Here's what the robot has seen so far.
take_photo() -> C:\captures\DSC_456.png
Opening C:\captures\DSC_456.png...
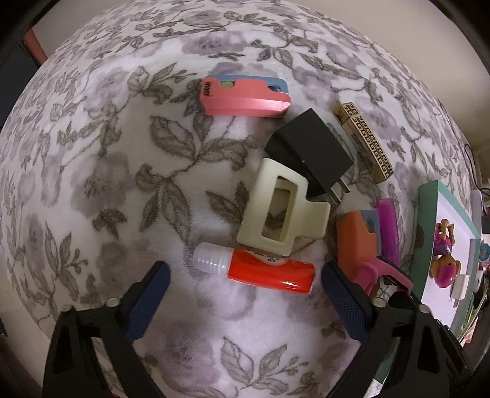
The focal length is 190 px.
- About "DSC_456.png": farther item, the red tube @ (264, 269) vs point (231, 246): point (231, 246)
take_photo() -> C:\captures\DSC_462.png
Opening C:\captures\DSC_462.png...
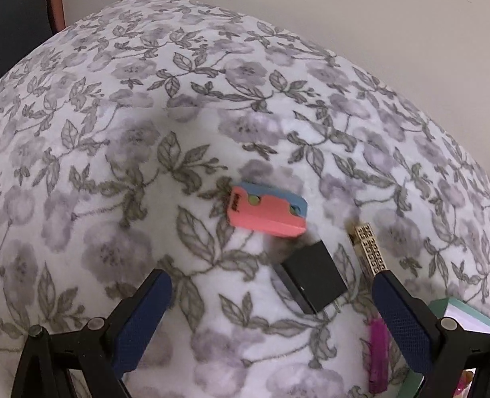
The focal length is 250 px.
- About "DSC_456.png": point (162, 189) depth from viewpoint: 128mm
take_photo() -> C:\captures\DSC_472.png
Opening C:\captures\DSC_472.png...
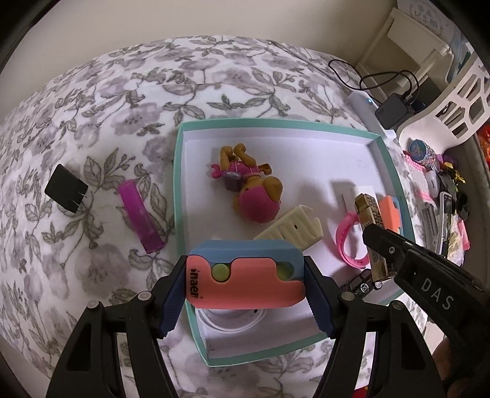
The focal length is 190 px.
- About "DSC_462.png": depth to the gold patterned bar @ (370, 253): 212mm
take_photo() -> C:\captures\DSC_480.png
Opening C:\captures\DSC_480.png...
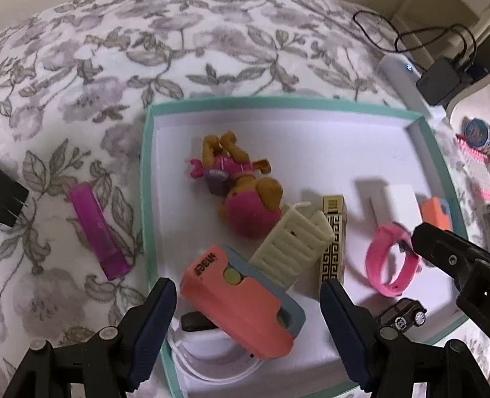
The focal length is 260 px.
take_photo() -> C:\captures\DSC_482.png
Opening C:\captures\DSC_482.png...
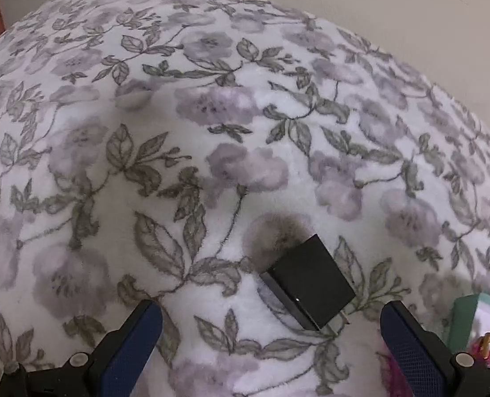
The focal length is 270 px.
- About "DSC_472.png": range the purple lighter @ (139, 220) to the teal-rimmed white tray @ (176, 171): 61mm
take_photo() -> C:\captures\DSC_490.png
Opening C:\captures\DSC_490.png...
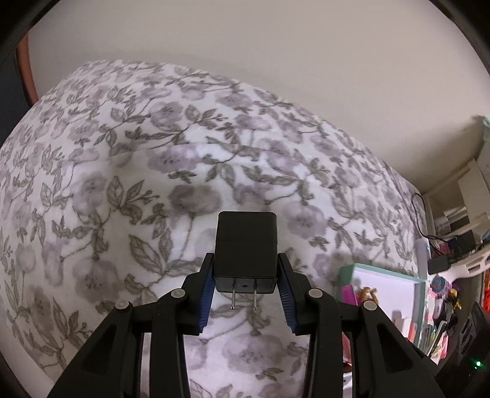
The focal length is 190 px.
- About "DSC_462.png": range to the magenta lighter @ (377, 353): 175mm
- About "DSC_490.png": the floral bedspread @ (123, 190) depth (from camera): 213mm
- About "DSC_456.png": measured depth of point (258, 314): 122mm
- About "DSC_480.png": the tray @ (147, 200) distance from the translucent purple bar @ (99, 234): 48mm
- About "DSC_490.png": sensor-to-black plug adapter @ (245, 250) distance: 108mm
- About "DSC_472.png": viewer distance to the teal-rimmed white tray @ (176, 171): 163mm
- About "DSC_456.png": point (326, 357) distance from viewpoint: 120mm
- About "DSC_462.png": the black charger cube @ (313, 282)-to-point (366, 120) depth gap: 134mm
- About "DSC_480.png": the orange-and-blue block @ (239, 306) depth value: 126mm
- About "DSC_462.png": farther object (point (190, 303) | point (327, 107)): point (327, 107)
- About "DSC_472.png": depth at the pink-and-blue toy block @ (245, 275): 102mm
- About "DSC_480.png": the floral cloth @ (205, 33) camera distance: 268mm
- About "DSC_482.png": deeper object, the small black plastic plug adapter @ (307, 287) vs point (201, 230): point (201, 230)
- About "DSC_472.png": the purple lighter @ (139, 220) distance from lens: 164mm
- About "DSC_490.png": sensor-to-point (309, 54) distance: 289mm
